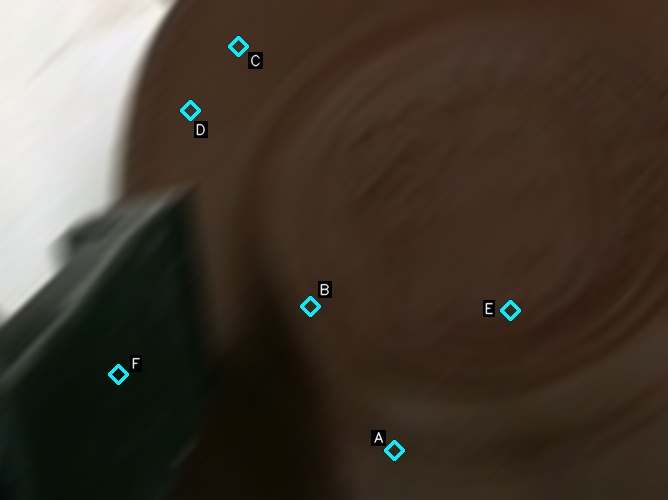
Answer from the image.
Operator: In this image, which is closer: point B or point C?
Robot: point B
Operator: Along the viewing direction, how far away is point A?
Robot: 3.7 inches
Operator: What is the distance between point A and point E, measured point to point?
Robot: 0.8 inches
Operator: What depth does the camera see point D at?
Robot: 4.9 inches
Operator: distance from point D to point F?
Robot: 2.1 inches
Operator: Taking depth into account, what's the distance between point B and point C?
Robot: 1.7 inches
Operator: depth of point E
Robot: 3.7 inches
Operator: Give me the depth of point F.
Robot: 3.3 inches
